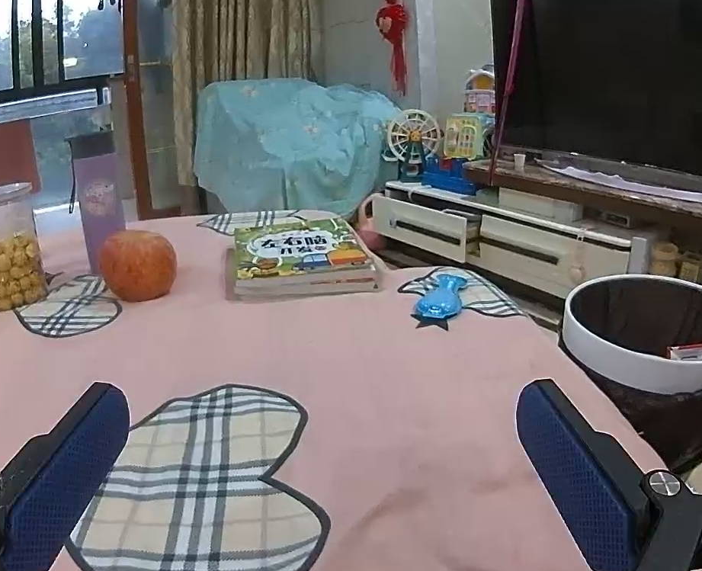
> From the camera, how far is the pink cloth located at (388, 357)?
39.7 centimeters.
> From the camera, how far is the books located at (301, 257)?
56.4 centimeters.
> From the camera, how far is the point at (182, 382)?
35.7 centimeters.
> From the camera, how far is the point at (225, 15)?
237.3 centimeters.
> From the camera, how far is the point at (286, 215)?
82.5 centimeters.
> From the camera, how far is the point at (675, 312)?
44.1 centimeters.
